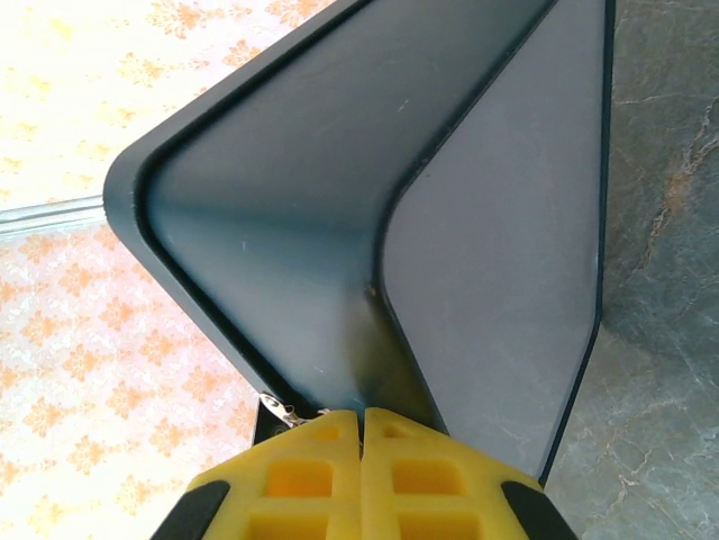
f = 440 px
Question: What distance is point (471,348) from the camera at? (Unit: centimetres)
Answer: 9.3 centimetres

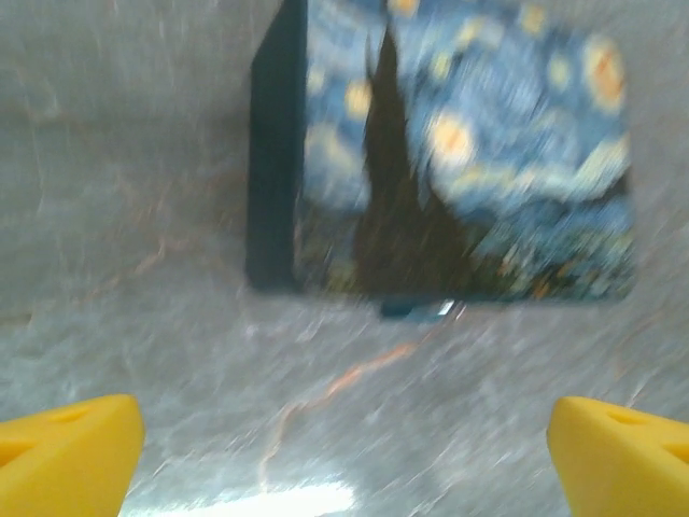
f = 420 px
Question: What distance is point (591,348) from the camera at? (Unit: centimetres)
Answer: 29.8 centimetres

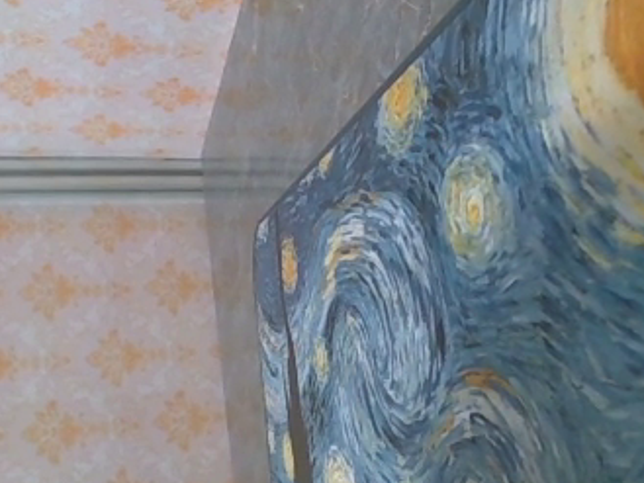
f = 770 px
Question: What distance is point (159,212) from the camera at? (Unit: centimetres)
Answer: 83.7 centimetres

